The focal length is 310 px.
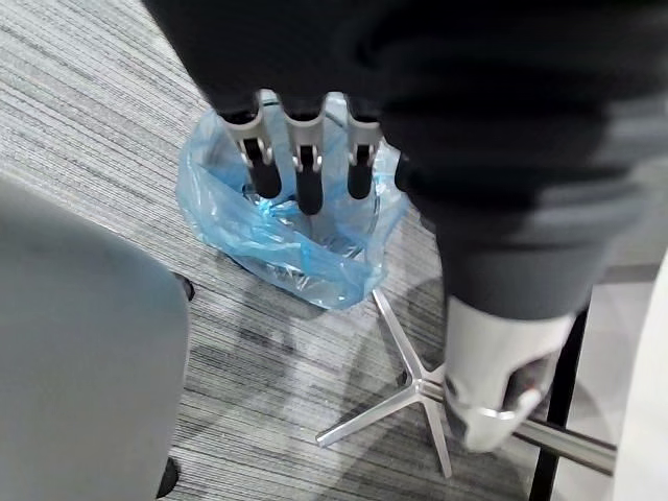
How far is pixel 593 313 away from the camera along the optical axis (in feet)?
2.79

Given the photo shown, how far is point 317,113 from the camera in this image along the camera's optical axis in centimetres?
12.0

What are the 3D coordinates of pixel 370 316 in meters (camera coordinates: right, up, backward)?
(0.057, -0.120, -0.656)

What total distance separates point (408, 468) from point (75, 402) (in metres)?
0.71

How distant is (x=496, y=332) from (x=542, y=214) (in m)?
0.03

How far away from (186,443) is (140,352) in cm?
46.4

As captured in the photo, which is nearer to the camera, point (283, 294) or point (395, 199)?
point (395, 199)

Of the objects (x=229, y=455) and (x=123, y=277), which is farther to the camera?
(x=229, y=455)

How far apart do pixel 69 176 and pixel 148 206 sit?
11.3cm

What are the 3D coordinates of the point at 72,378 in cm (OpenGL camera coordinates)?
(-10.2, -4.5, -11.8)

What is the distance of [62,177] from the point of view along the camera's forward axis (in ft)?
1.55

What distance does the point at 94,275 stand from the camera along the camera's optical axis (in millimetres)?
133

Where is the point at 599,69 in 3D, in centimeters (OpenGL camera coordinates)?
(3.2, 2.4, -3.9)

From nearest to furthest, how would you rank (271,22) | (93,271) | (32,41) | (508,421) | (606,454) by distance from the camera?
1. (271,22)
2. (508,421)
3. (93,271)
4. (606,454)
5. (32,41)

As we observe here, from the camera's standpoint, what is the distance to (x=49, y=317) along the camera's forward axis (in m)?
0.11

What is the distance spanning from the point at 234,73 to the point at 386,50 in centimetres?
3.7

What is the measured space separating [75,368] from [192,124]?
0.54m

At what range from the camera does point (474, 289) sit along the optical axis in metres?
0.06

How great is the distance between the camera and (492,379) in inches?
2.73

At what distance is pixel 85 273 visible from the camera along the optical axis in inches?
5.07

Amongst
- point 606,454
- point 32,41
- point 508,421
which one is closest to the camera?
point 508,421

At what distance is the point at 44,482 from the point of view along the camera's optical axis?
0.350ft

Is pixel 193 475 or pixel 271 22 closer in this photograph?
pixel 271 22
